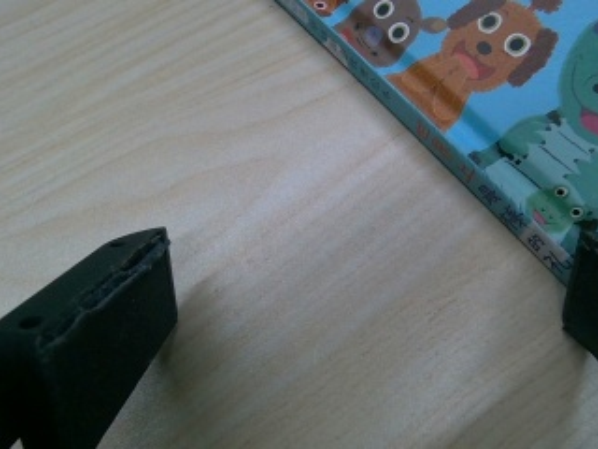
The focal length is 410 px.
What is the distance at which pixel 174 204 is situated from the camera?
0.116 metres

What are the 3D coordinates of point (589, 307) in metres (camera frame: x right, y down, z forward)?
(0.057, 0.016, 0.074)

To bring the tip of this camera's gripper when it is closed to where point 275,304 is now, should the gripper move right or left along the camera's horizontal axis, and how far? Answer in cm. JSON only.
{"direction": "left", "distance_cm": 2.5}

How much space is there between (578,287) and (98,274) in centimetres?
9.0

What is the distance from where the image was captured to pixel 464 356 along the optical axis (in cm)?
9.3

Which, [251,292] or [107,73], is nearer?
[251,292]

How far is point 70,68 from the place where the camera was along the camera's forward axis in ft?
0.463

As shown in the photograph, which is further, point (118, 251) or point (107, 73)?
point (107, 73)

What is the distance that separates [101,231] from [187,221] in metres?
0.023

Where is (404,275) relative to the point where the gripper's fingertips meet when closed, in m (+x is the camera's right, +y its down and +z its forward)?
(0.007, 0.006, -0.010)

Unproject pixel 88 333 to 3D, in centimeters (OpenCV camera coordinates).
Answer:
(-3.1, 1.6, 6.3)

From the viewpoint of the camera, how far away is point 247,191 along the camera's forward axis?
0.380 ft

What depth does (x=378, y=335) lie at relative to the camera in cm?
9.6

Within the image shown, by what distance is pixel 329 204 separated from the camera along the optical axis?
112 millimetres

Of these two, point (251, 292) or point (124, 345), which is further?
point (251, 292)

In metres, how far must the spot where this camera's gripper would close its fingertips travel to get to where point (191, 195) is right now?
0.052

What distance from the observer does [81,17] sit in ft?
0.496

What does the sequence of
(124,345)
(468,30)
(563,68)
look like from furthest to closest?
(468,30) > (563,68) > (124,345)

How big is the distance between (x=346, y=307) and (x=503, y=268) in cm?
4.2

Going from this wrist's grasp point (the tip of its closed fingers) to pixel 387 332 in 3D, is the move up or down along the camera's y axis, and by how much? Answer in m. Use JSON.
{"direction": "down", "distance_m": 0.019}

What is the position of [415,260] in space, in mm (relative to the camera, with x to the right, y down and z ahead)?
(30, 9, 103)

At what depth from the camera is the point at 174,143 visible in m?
0.125

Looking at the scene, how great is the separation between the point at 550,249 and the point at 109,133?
0.127 meters

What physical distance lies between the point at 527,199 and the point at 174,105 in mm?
107

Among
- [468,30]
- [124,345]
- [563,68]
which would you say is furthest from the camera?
[468,30]

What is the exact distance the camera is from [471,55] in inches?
4.68
